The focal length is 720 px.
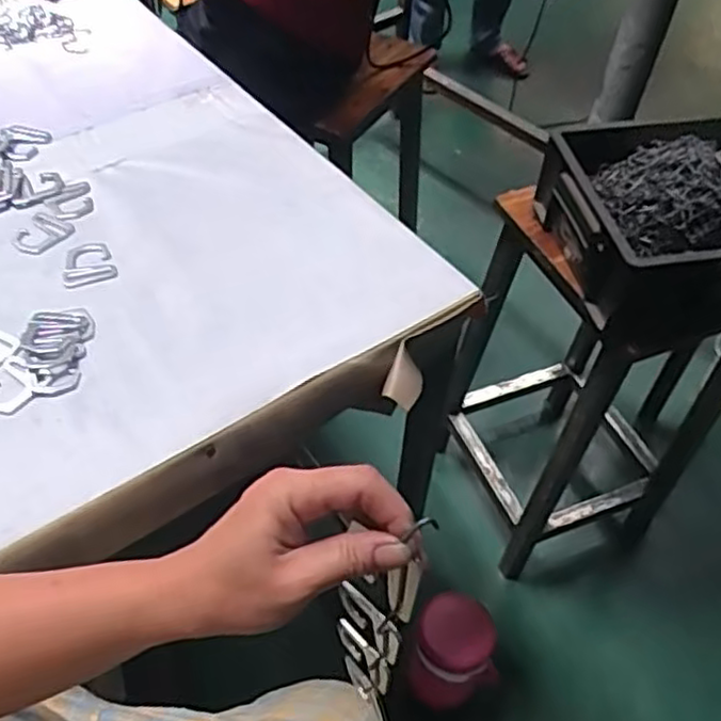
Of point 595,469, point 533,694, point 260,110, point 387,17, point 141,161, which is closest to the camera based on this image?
point 141,161

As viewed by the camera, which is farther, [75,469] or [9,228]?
[9,228]

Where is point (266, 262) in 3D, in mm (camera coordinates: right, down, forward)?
(-90, -93, 685)

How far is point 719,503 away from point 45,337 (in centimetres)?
128.4

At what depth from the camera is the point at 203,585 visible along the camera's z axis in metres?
0.328

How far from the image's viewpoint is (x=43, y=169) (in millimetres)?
745

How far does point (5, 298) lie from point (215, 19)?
0.637 meters

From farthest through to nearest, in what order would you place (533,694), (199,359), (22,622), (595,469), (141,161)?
(595,469)
(533,694)
(141,161)
(199,359)
(22,622)

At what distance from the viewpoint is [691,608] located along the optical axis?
1.271 metres

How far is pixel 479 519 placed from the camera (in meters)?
1.421

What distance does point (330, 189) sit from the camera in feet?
2.459

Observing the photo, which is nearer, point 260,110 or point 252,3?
point 260,110

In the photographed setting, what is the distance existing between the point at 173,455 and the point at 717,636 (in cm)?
107.7

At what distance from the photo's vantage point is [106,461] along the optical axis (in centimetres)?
53.7

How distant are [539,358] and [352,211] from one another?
109.5 cm

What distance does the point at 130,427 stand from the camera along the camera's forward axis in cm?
56.1

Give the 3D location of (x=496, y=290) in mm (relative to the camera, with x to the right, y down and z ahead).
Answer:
(204, -106, 1113)

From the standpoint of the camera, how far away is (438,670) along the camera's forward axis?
99.9 centimetres

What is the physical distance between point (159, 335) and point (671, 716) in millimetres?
1040

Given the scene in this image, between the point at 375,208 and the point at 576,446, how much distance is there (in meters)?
0.490

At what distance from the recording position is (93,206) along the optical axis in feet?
2.372

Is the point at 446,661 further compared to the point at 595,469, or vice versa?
the point at 595,469

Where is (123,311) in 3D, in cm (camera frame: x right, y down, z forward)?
(-21.5, -4.4, 64.3)
